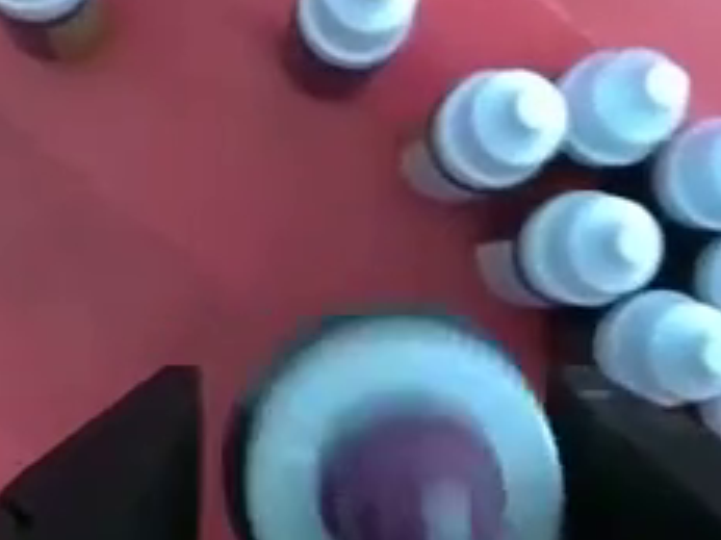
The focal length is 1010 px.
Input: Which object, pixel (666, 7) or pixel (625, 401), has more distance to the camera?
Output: From the camera's viewpoint, the farther of pixel (666, 7) and pixel (625, 401) is pixel (666, 7).
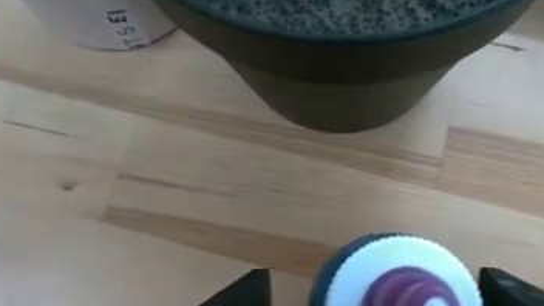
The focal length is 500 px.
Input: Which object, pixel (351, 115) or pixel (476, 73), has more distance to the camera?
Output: From the camera's viewpoint, the farther of pixel (351, 115) and pixel (476, 73) is pixel (476, 73).
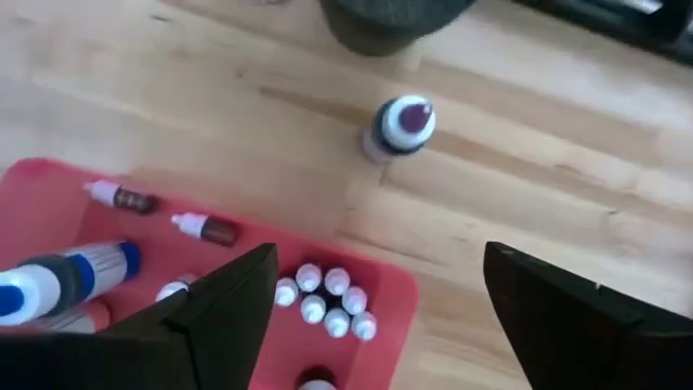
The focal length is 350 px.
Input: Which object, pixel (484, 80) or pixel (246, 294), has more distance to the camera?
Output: From the camera's viewpoint, the farther of pixel (484, 80) and pixel (246, 294) is pixel (484, 80).
